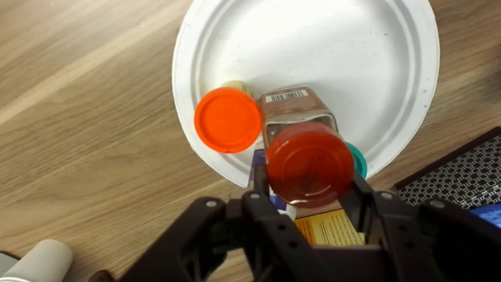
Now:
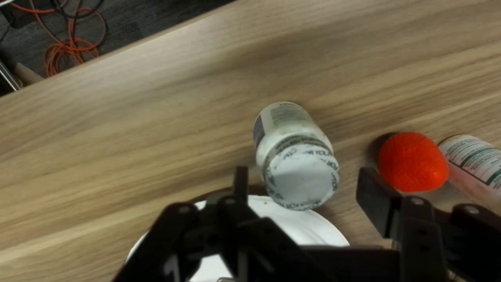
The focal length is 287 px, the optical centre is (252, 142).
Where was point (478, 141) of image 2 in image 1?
out of view
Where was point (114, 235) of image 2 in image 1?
[149, 51]
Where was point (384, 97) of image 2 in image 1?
out of view
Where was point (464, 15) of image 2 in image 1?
out of view
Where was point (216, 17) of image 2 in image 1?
out of view
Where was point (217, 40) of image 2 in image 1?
out of view
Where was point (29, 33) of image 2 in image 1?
out of view
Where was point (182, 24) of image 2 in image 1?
out of view
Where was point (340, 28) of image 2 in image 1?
out of view
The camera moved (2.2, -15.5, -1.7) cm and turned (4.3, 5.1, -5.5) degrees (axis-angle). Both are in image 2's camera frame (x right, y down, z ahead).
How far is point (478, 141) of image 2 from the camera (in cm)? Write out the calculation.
Same point in image 1: out of view, so can't triangulate
Depth by eye ≈ 21.5 cm
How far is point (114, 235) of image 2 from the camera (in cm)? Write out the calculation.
Same point in image 1: (149, 51)
Lens distortion: small
Without the rotation = (149, 51) rotated by (-4.3, -5.1, 5.5) degrees = (130, 61)
Disparity in y = 61 - 235 = -174 px
Pixels from centre = 61 - 142 = -81 px
Depth = (focal length · move down - pixels from centre · move ahead) / disparity = (287 · (-15.5) - (-81) · (-1.7)) / (-174) = (-4448.5 - 137.7) / (-174) = -4586.2 / (-174) = 26.4 cm
